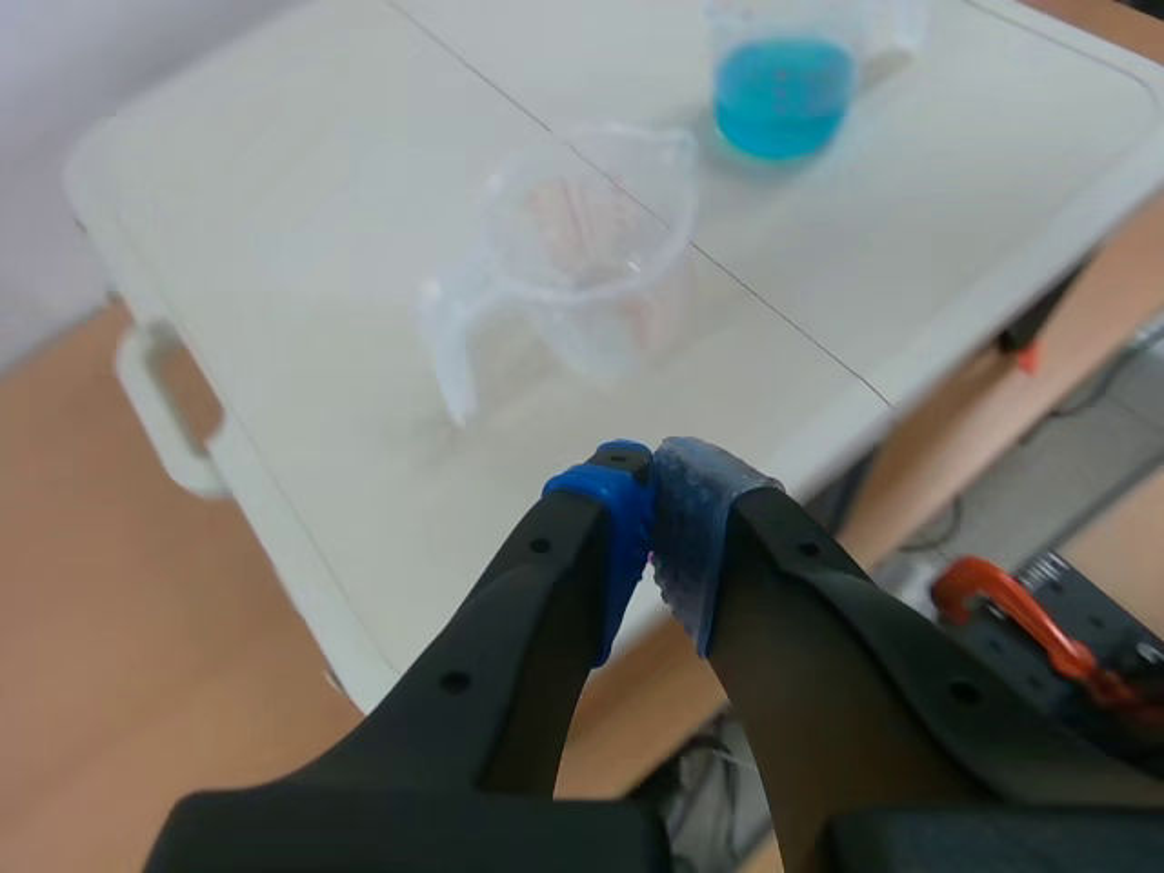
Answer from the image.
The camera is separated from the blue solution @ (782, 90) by 14.5 inches.
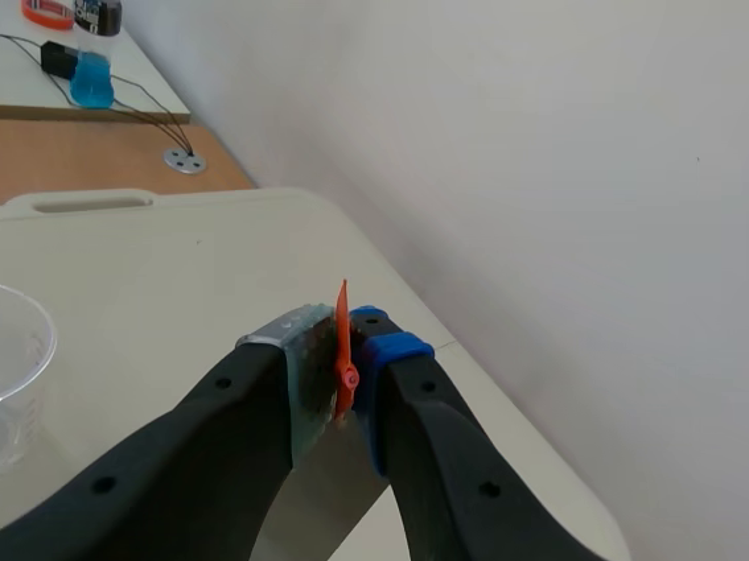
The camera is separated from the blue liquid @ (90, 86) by 35.2 inches.
